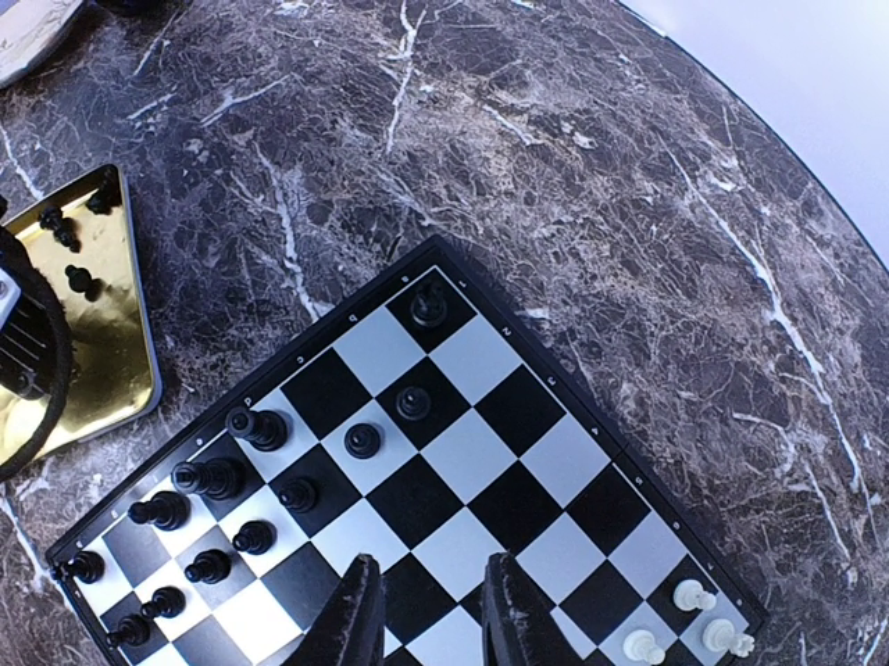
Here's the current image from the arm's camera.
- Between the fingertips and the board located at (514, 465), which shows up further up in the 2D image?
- In the 2D image, the board located at (514, 465) appears further up.
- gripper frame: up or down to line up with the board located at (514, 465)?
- To aim directly at the board located at (514, 465), the end effector must shift, in its own frame, down.
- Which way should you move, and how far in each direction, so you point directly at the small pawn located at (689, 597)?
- 124 mm right and 107 mm down in the tool frame.
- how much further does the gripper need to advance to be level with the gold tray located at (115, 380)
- Roughly 128 mm ahead of the tips.
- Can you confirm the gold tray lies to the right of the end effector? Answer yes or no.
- No.
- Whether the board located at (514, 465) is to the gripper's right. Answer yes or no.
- Yes.
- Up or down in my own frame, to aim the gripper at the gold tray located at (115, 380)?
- In the end effector's frame, pointing straight at the gold tray located at (115, 380) requires the gripper to move down.
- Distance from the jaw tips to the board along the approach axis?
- 98 mm or so.
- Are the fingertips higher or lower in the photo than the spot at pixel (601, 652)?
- In the photo, the fingertips appear higher than the spot at pixel (601, 652).
